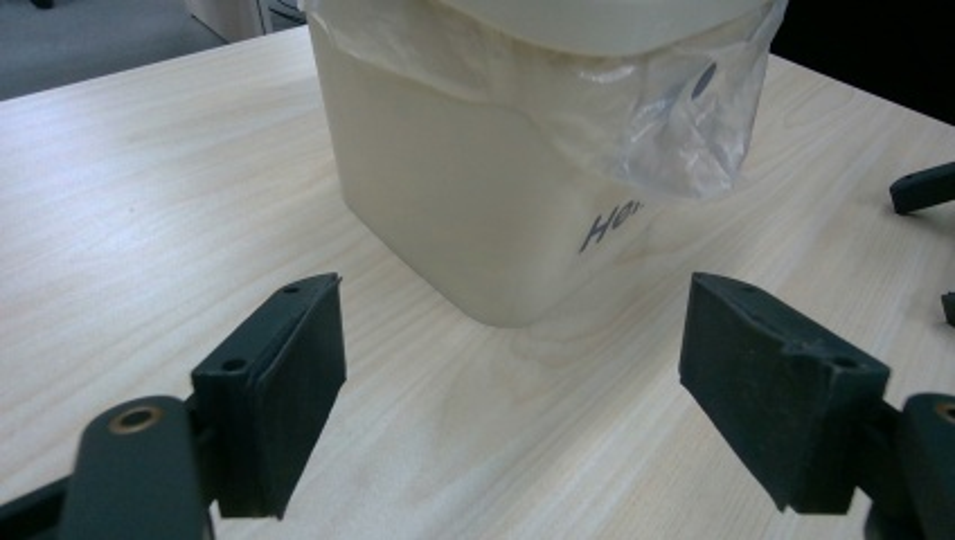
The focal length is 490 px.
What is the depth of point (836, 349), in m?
0.07
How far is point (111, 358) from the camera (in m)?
0.20
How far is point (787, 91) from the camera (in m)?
0.43
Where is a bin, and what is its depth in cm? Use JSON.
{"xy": [528, 113], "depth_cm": 13.9}
